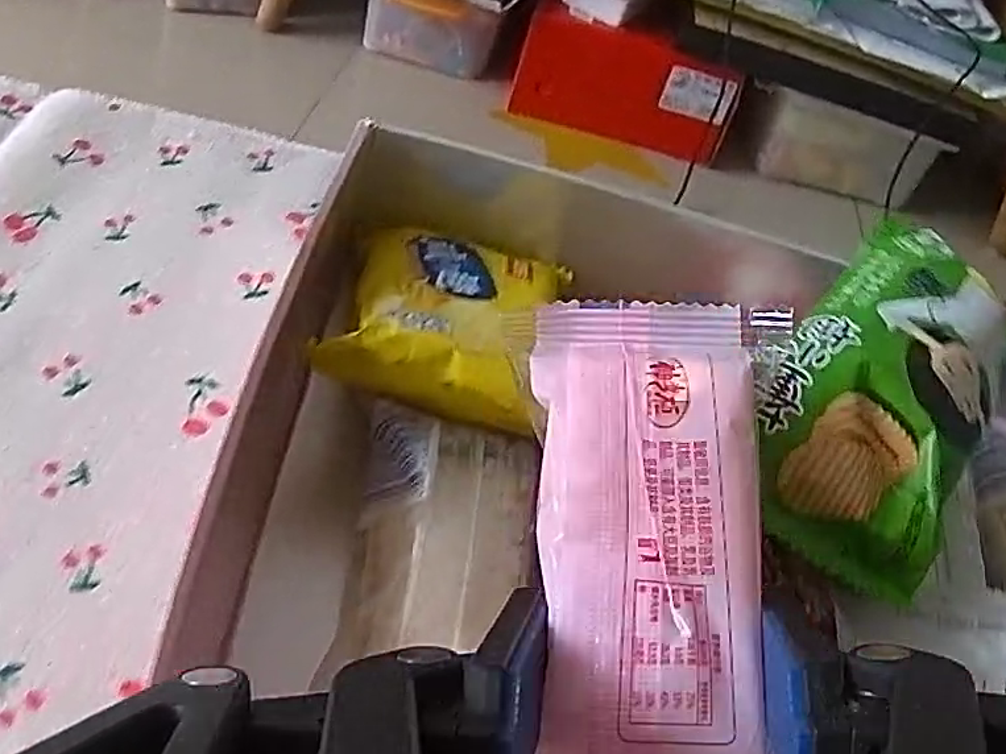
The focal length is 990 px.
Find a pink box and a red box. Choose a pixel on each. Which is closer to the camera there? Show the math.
Pink box: at (265, 413), depth: about 18.8 cm
Red box: at (621, 83), depth: about 94.6 cm
Depths: 18.8 < 94.6
Closer to the camera: pink box
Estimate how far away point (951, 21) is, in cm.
87.8
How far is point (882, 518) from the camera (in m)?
0.188
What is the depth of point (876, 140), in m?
1.009
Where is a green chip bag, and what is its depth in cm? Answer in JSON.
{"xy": [872, 426], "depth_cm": 19.1}
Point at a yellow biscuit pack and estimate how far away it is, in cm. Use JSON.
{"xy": [437, 334], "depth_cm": 21.4}
